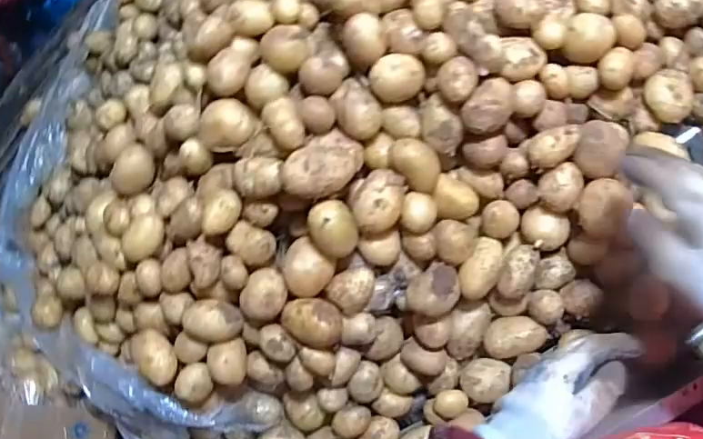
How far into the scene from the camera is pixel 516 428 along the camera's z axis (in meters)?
0.390

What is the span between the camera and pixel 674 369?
0.478 meters

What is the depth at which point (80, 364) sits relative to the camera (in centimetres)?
61.1

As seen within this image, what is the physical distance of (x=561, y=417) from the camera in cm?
38.2

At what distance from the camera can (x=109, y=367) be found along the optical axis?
1.947 ft

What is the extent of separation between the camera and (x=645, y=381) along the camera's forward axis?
0.484 meters

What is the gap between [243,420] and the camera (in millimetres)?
575
